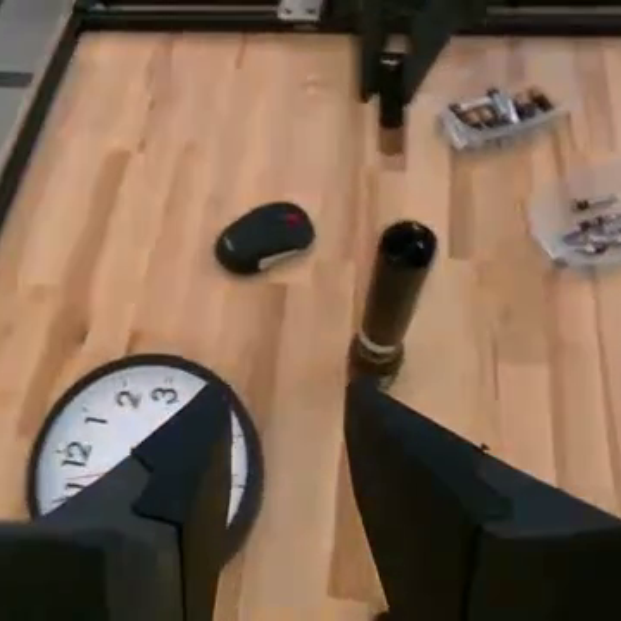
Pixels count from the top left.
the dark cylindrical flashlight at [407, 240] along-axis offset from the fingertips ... 258mm
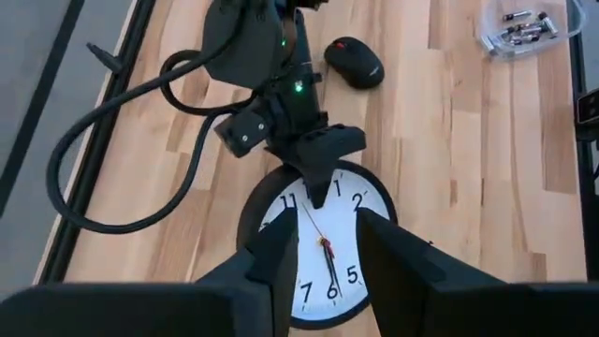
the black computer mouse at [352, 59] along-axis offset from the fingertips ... 412mm
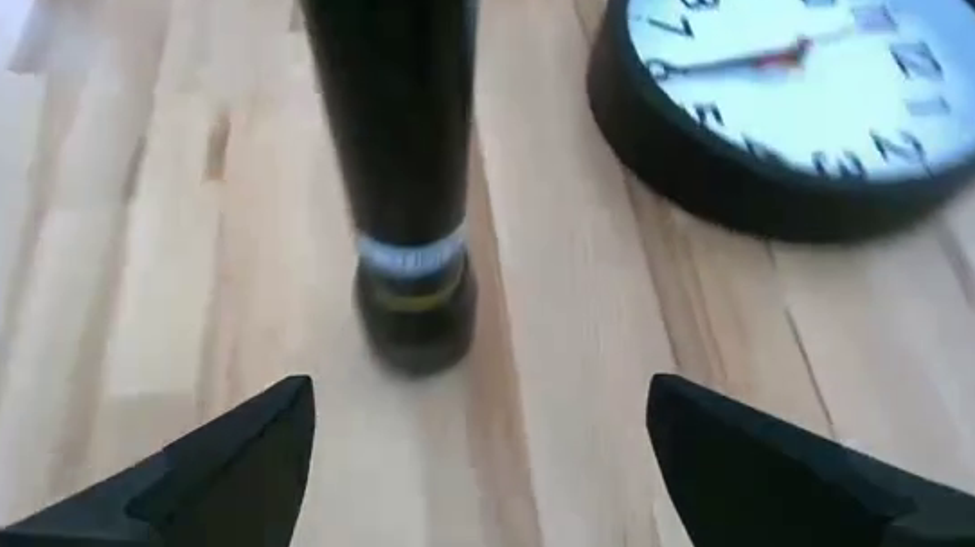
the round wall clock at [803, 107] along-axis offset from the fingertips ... 216mm
